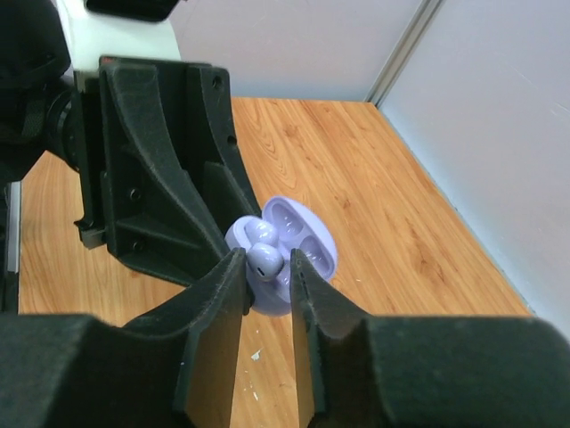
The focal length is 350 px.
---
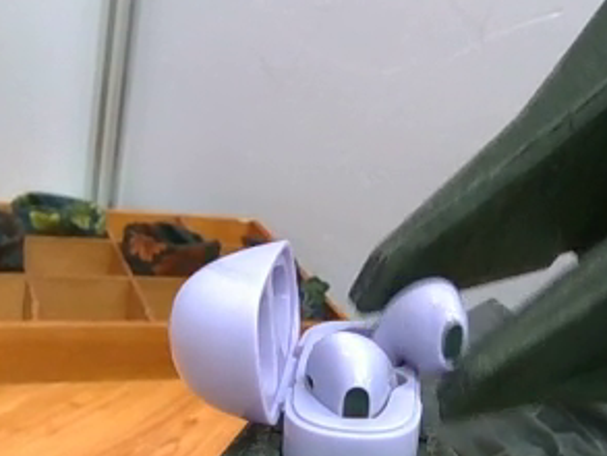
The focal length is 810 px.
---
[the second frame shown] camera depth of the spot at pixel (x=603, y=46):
14.5 centimeters
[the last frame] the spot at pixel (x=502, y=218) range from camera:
14.6 centimeters
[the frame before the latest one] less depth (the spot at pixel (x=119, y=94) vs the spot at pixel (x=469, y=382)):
the spot at pixel (x=469, y=382)
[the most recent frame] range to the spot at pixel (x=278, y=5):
88.3 centimeters
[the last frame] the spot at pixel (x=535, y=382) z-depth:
12.7 centimeters
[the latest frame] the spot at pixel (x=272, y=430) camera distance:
13.0 centimeters
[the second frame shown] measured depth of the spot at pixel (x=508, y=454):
53.3 centimeters
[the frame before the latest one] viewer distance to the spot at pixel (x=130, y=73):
14.7 centimeters
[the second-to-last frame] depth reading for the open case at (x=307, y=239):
16.1 centimeters
